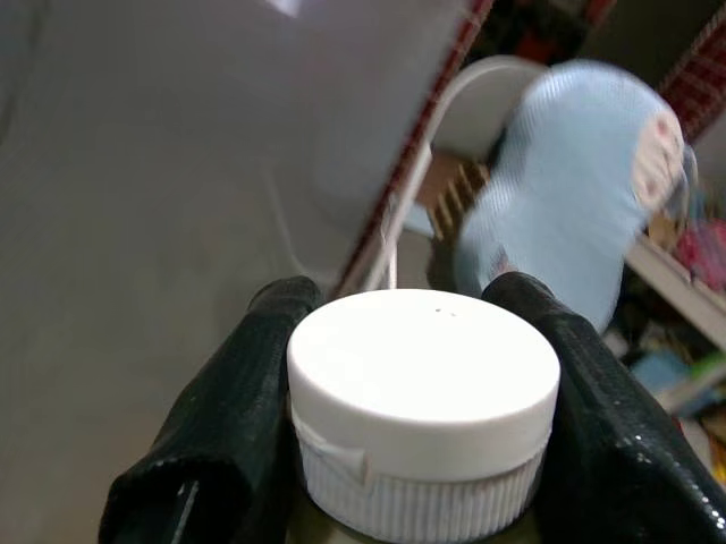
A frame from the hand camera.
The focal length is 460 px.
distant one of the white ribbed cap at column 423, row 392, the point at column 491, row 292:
point at column 491, row 292
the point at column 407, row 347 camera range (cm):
6
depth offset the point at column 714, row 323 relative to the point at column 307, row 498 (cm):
115
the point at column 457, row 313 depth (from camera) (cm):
7
